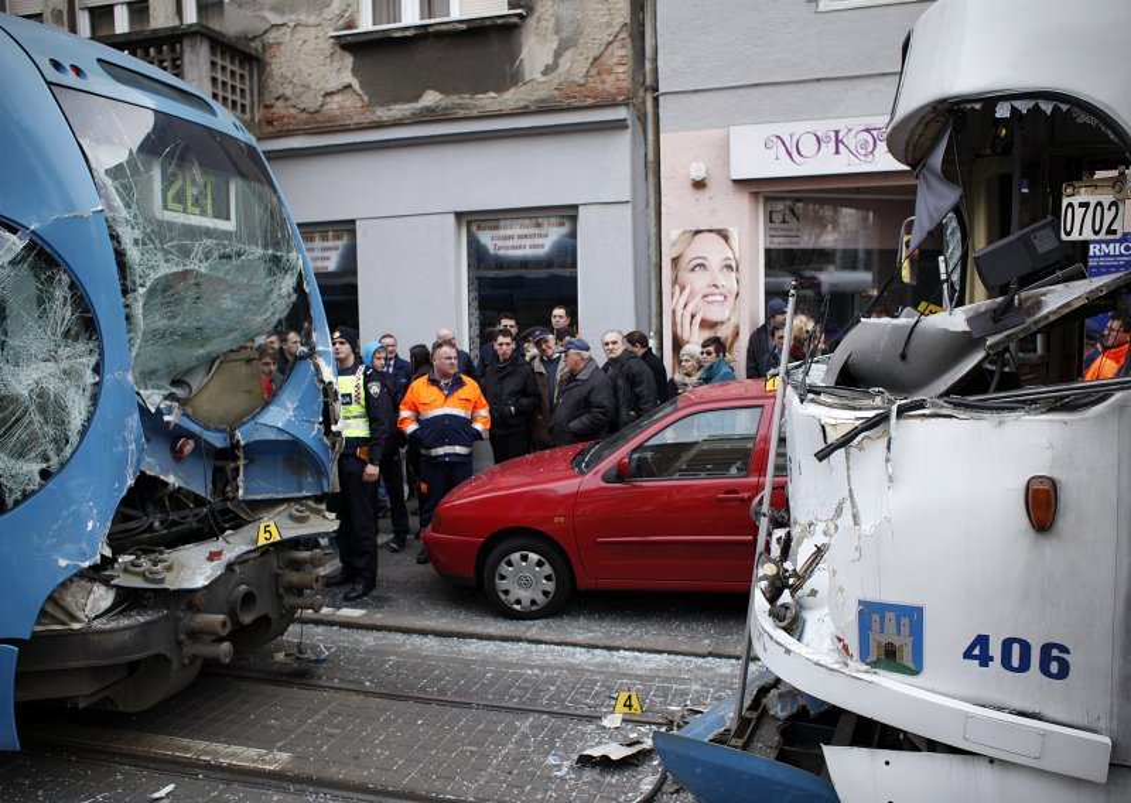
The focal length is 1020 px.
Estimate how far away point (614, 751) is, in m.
4.816
